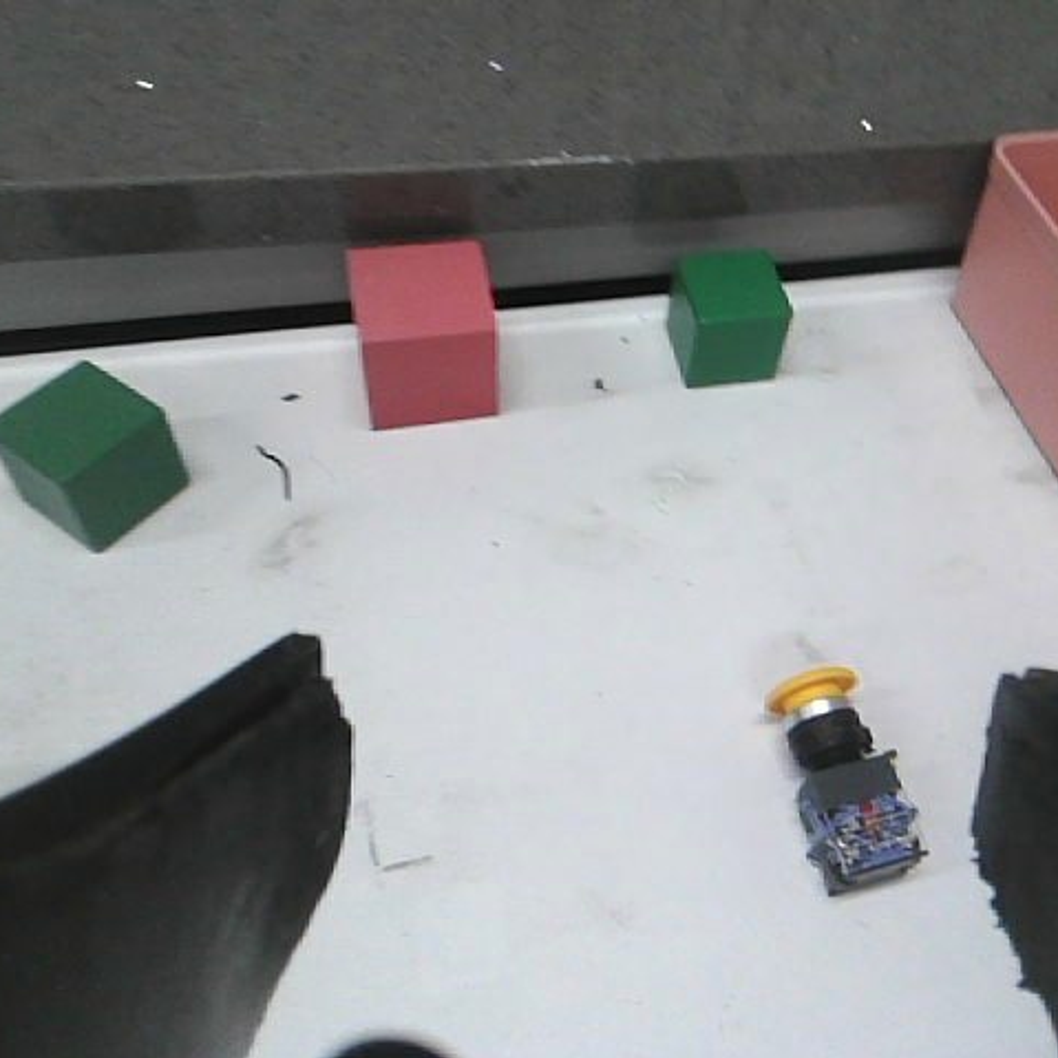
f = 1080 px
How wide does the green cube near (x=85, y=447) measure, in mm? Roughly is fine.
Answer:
65 mm
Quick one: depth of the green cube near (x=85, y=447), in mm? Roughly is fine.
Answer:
420 mm
